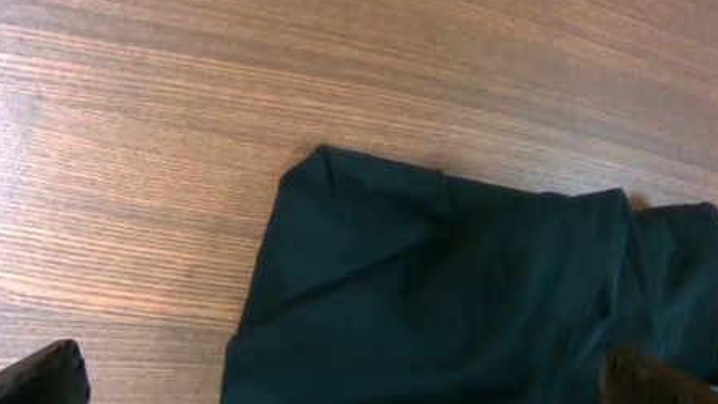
(1) What is the depth value of the spot at 20,4 in centimeters? Say it as you would aloud.
Solution: twenty-five centimetres
(2) Quick one: the spot at 629,144 nearer the lens than the spot at 223,214? Answer yes or no.
Solution: no
(3) When you look at this picture and think about how far things are from the camera, which would you say is nearer, the spot at 573,398 or the spot at 48,64?
Solution: the spot at 48,64
(4) please estimate depth for the spot at 142,300
(in centimeters) Say it as you would aloud.
Solution: twenty-seven centimetres
(5) What is the direct line distance between the spot at 223,214 and the spot at 20,4 in centimeters? Say it as you would aloud.
Solution: fourteen centimetres
(6) If you measured straight from the spot at 48,64 to the spot at 142,300 with a ruler, what would you get in centimeters? Say it as you would aloud.
Solution: thirteen centimetres
(7) Please verify whether the lens is less than 20 centimetres from the spot at 671,254. Answer yes or no.
Solution: no
